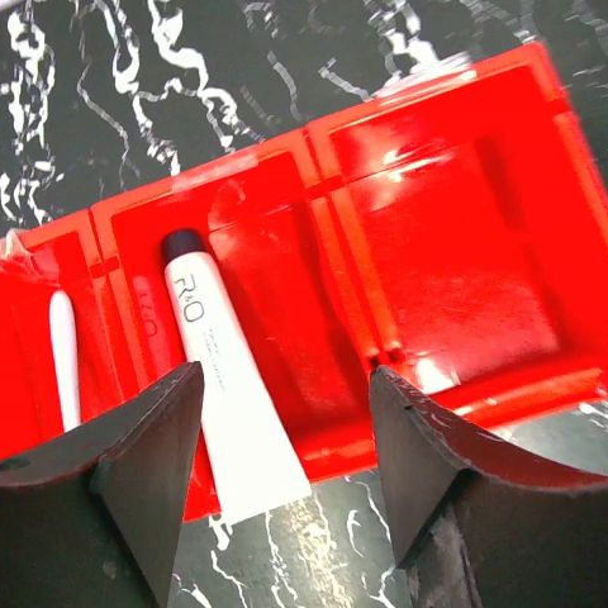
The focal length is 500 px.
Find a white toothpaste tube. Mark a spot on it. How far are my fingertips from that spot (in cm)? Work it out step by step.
Where the fingertips would meet: at (284, 372), depth ≈ 14.9 cm
White toothpaste tube: at (223, 399), depth ≈ 26.7 cm
Forward = object depth − fingertip depth = 26.7 − 14.9 = 11.8 cm
Right of the fingertips ≈ -3.4 cm
Down from the fingertips ≈ 3.0 cm
Distance = √(forward² + right² + down²) = √(11.8² + (-3.4)² + 3.0²) = 12.6 cm
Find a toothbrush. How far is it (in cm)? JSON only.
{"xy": [65, 361], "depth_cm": 31.0}
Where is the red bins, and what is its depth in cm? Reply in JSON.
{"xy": [454, 240], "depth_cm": 30.8}
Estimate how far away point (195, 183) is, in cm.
25.0
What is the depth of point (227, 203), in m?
0.286
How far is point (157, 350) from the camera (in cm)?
26.9
